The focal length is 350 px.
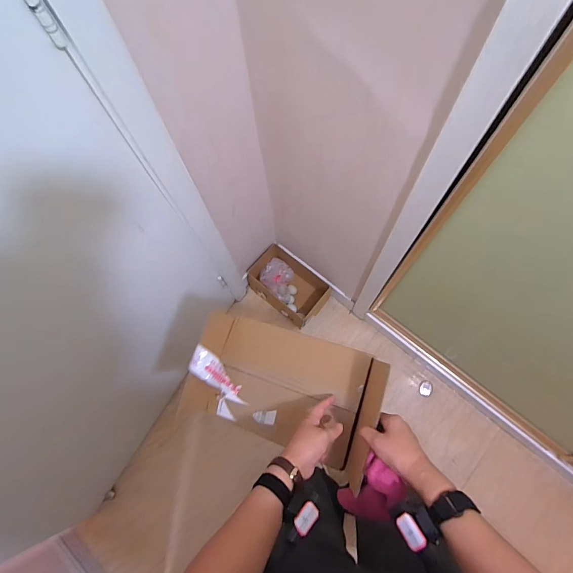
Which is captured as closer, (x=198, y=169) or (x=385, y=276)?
(x=198, y=169)

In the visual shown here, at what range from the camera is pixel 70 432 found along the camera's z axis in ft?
2.993

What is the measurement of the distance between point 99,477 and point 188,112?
1.145 meters

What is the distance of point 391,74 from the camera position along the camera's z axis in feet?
1.636

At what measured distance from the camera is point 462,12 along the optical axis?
1.253 feet

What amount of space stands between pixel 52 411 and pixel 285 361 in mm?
559

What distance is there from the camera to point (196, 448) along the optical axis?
128.3 cm

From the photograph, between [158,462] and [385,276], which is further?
[158,462]

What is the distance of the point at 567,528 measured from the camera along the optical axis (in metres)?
1.147

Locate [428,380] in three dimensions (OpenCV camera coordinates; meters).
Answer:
(0.528, 0.351, 1.310)

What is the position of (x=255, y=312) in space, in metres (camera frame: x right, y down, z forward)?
(-0.130, 0.109, 1.470)

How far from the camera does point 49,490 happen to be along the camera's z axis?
94.5cm

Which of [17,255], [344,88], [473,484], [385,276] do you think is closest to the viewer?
[17,255]

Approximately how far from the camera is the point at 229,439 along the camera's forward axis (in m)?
1.292

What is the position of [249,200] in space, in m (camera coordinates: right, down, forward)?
(-0.110, -0.256, 1.043)

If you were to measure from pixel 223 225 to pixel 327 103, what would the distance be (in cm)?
49.1

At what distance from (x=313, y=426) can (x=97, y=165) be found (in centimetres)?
52.4

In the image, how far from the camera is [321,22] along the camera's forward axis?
1.673ft

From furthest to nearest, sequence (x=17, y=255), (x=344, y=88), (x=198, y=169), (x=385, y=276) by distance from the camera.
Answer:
(x=385, y=276)
(x=198, y=169)
(x=344, y=88)
(x=17, y=255)

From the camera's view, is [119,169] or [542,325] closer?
[119,169]

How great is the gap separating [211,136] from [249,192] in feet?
0.909

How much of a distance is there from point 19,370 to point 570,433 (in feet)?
4.577

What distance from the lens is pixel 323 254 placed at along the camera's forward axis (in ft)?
3.930
